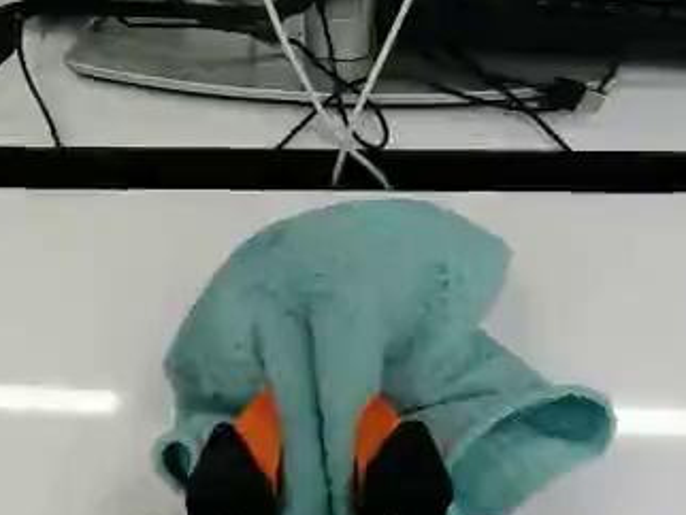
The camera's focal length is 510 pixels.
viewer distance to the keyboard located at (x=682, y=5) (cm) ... 34.1
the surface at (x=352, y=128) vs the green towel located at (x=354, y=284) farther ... surface at (x=352, y=128)
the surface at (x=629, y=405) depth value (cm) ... 22.3
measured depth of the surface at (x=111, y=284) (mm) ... 246
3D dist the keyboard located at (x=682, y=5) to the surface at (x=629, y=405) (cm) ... 26.1
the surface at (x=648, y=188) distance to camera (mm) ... 311
